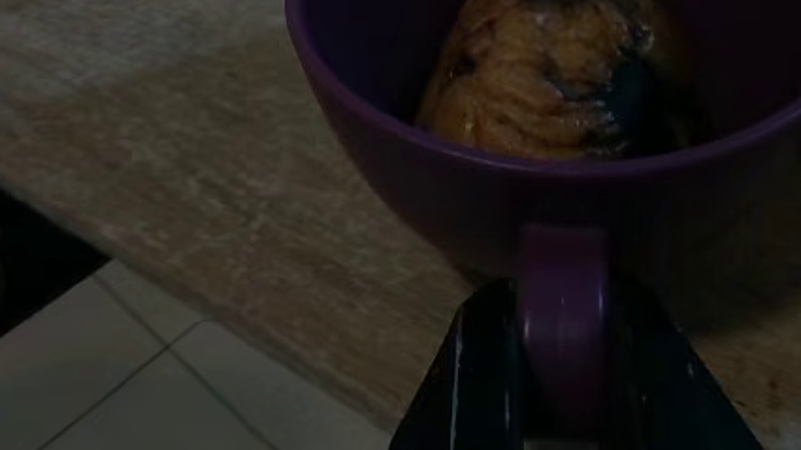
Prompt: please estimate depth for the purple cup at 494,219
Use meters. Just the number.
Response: 0.106

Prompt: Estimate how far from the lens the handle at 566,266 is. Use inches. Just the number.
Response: 3.7

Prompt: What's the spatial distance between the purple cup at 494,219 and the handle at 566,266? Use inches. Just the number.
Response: 0.6

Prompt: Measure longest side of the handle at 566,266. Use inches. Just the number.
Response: 1.0

